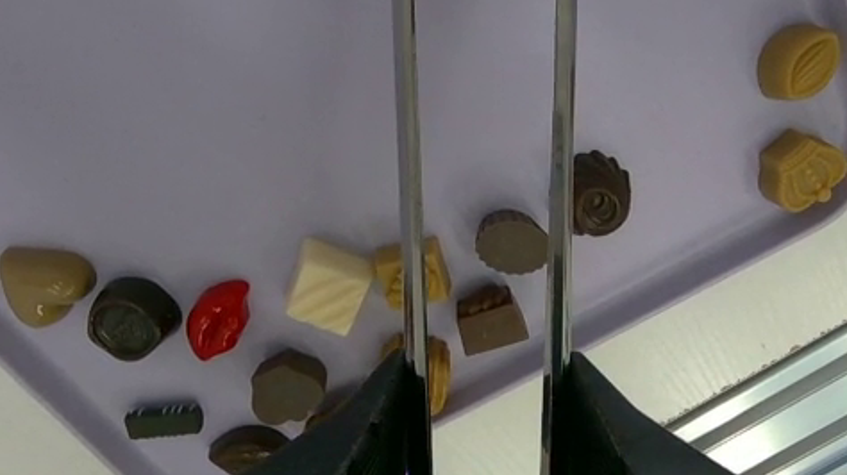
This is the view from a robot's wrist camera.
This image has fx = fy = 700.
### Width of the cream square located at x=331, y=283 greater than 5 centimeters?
no

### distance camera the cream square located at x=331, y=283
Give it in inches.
9.3 inches

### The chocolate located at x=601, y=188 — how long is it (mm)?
28 millimeters

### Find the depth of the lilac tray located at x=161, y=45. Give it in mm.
214 millimeters

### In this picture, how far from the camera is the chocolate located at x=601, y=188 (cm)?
22.9 centimeters

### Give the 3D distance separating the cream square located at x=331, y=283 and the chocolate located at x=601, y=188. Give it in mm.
95 millimeters

